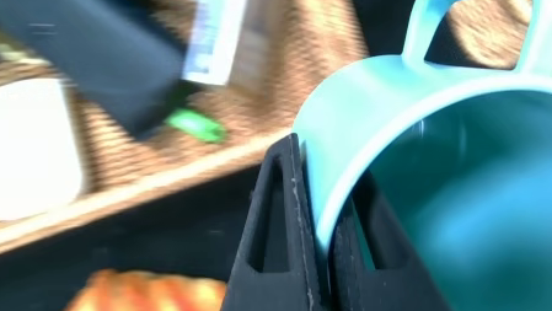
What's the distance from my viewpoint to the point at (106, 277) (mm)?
Close to 250 mm.

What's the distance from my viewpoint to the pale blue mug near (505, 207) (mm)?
Close to 126 mm.

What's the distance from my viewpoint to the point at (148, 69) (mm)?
Close to 230 mm.

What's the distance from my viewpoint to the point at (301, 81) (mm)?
Close to 280 mm.

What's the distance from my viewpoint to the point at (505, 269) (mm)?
Close to 118 mm.

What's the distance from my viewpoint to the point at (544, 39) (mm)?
Close to 80 mm.

